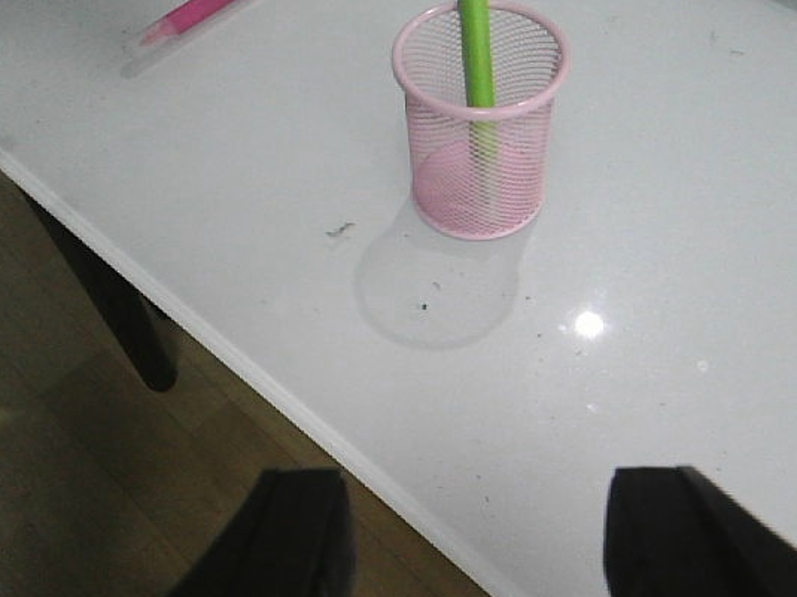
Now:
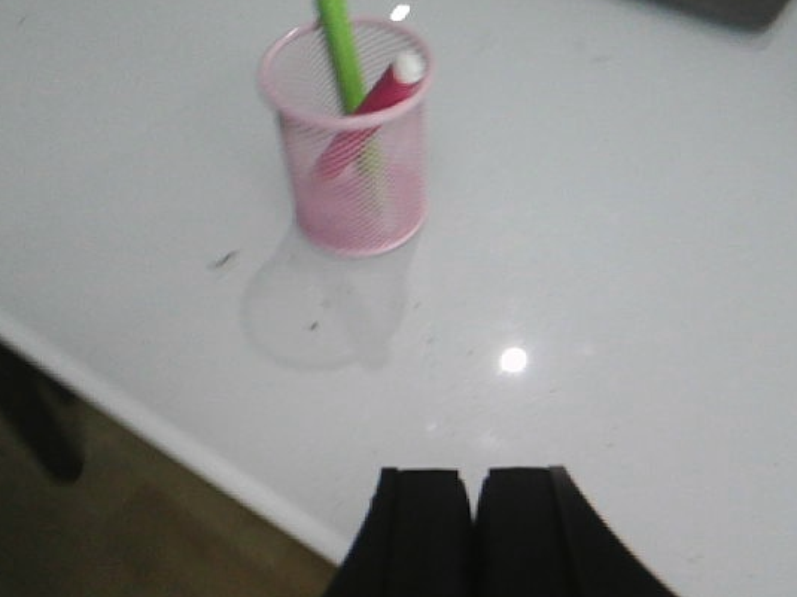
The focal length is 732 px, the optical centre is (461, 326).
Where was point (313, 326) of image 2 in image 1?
[424, 306]
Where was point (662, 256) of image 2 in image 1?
[781, 266]
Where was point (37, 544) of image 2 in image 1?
[132, 444]
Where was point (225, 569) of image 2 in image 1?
hidden
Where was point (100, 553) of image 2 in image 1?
[187, 459]
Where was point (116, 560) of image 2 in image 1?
[202, 468]
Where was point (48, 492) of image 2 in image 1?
[143, 397]
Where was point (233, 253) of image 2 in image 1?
[350, 225]
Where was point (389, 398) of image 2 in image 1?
[492, 388]
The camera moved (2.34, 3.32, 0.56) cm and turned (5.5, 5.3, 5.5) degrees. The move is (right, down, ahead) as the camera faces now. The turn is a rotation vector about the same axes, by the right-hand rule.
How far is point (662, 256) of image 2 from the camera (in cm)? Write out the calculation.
Same point in image 1: (781, 266)
Lens distortion: small
With the camera's turn undone = (781, 266) rotated by (-5.5, -5.3, -5.5) degrees = (698, 311)
Parallax in y = 311 - 256 = 55 px
Pixels from centre = 311 - 326 = -15 px
Depth = (focal length * move down - pixels from centre * move ahead) / parallax = (732 * 3.32 - (-15) * 0.56) / 55 = (2430.24 - (-8.4)) / 55 = 2438.64 / 55 = 44.3 cm
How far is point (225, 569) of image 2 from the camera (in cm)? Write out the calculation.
Same point in image 1: hidden, so can't triangulate
Depth: about 113.0 cm
